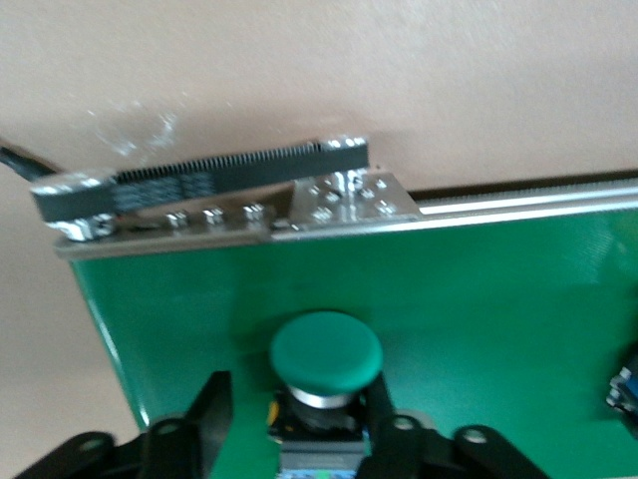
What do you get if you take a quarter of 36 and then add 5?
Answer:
A quarter of 36 is 9, and adding 5 makes 14.
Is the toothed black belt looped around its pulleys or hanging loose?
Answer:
Looped around its pulleys.
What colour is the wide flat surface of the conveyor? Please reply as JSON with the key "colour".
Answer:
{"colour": "green"}
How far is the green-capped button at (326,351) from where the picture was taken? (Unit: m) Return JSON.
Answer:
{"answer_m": 0.139}
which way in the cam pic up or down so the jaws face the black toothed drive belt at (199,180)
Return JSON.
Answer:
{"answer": "up"}
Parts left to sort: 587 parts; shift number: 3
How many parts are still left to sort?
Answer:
587 parts
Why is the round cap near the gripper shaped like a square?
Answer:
It isn't square; it's round.
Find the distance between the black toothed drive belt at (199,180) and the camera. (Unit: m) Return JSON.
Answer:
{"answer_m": 0.144}
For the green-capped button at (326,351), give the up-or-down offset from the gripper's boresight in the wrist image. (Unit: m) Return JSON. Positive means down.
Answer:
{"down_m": -0.025}
